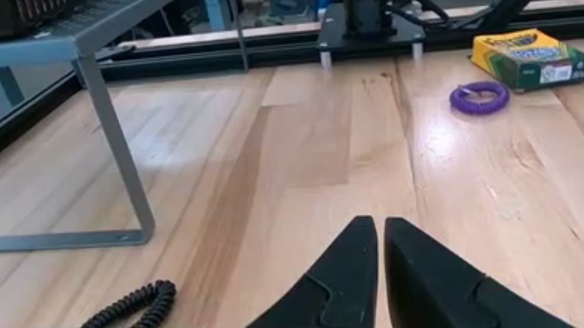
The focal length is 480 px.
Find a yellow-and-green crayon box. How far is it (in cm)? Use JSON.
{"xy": [532, 63], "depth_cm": 43.5}
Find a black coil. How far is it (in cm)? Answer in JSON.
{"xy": [152, 297], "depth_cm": 26.1}
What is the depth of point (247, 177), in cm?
37.0
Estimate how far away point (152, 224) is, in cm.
31.5
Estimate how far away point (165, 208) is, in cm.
34.6
